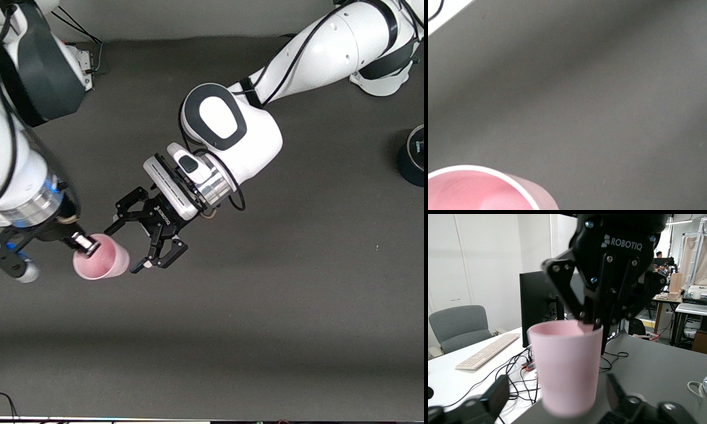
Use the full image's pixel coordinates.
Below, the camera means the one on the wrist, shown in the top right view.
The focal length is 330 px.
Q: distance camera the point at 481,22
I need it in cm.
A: The camera is 56.8 cm from the point at 481,22.
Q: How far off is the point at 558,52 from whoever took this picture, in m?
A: About 0.551 m from the camera.
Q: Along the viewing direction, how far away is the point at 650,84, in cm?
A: Maybe 53.1 cm.
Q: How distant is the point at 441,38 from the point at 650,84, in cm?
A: Estimated: 36.1 cm.
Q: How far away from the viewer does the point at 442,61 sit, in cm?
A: 57.7 cm.
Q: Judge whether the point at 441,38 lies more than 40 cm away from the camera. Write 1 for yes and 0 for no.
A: 1
